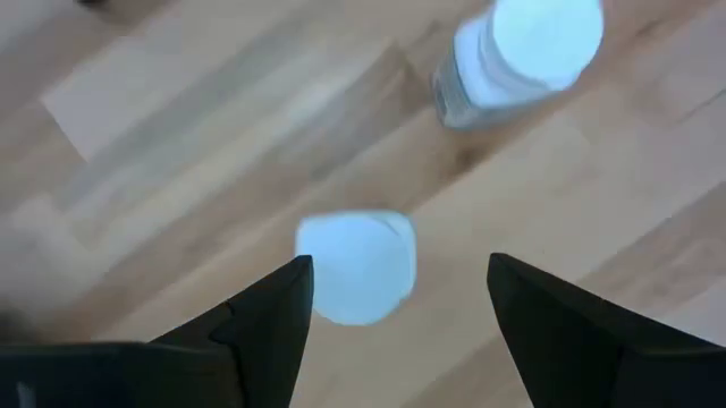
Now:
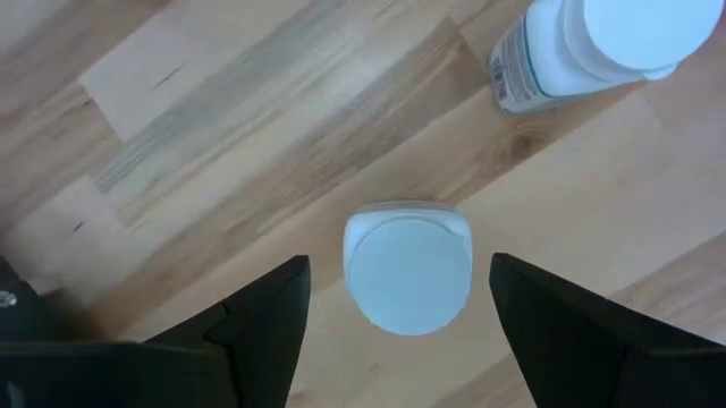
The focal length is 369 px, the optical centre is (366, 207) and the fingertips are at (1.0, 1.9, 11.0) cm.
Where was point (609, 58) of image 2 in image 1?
[517, 71]
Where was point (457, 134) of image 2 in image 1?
[406, 148]
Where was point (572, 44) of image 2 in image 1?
[489, 62]
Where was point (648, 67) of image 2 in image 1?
[549, 78]
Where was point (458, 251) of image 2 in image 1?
[403, 254]
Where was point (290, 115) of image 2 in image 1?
[252, 132]
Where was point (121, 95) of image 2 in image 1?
[85, 115]
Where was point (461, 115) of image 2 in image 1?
[409, 131]
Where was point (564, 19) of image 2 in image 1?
[481, 42]
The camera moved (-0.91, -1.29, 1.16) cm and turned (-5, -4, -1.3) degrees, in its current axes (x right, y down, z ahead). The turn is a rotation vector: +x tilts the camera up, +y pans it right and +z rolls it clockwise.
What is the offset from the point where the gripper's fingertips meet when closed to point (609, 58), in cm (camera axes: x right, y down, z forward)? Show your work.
Same point in image 1: (517, 71)
Lens distortion: small
Corrected for the turn = (517, 71) rotated by (5, 4, 1.3) degrees = (558, 32)
Parallax in x = 558 - 609 = -51 px
Pixels from centre = 558 - 366 = 192 px
Depth = (focal length * move right - pixels from centre * move ahead) / parallax = (369 * (-0.91) - 192 * 1.16) / (-51) = (-335.79 - 222.72) / (-51) = -558.51 / (-51) = 11.0 cm
Right of the camera ≈ 7.4 cm
Down from the camera ≈ -4.5 cm
Offset = (right, down, depth) - fingertips = (7.4, -4.5, 11.0) - (1.0, 1.9, 11.0) = (6.4, -6.4, 0.0) cm
Would the fingertips close on that exact spot? no
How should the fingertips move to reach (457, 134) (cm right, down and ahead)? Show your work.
Same point in image 1: (406, 148)
Lens distortion: small
Corrected for the turn = (406, 148) rotated by (5, 4, 1.3) degrees = (435, 115)
Parallax in x = 435 - 457 = -22 px
Pixels from centre = 435 - 366 = 69 px
Depth = (focal length * move right - pixels from centre * move ahead) / parallax = (369 * (-0.91) - 69 * 1.16) / (-22) = (-335.79 - 80.04) / (-22) = -415.83 / (-22) = 18.9 cm
Right of the camera = (x - centre x) * depth / focal length = (457 - 366) * 18.9 / 369 = 4.7 cm
Down from the camera = (y - centre y) * depth / focal length = (134 - 207) * 18.9 / 369 = -3.7 cm
Offset = (right, down, depth) - fingertips = (4.7, -3.7, 18.9) - (1.0, 1.9, 11.0) = (3.7, -5.6, 7.9) cm
Would the fingertips close on that exact spot? no
